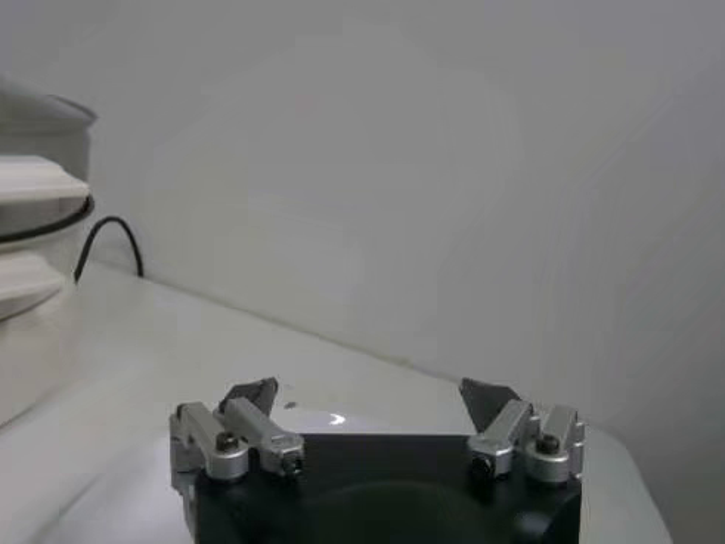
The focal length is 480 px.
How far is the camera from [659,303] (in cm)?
48.3

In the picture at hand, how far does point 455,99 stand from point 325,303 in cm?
26.8

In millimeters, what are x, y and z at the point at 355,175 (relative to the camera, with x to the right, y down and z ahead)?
(-9, -106, 531)

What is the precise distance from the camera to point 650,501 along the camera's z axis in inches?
17.43

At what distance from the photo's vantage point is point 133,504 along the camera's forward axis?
29.4 centimetres

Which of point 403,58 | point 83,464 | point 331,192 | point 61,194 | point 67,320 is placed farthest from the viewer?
point 331,192

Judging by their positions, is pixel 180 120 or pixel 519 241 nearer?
pixel 519 241

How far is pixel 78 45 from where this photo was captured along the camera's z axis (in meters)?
0.59

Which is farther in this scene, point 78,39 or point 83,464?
point 78,39

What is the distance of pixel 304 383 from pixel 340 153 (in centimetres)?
25.0

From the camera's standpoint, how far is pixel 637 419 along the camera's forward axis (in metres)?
0.52

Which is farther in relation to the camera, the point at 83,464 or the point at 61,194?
the point at 83,464

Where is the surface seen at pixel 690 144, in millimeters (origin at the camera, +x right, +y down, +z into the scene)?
(295, -115, 441)

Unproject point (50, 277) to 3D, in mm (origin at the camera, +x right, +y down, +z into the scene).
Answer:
(-192, 3, 291)

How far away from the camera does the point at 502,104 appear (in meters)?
0.47

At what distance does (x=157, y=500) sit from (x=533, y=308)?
1.289ft

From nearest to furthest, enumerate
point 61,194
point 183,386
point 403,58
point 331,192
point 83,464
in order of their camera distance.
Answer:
1. point 61,194
2. point 83,464
3. point 183,386
4. point 403,58
5. point 331,192

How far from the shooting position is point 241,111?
0.55 m

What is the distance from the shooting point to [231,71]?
545 millimetres

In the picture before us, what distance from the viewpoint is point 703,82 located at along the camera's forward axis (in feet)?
1.40

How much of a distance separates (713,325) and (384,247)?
0.33 m

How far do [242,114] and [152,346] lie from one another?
0.28 meters

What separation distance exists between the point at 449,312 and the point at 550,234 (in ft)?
0.44
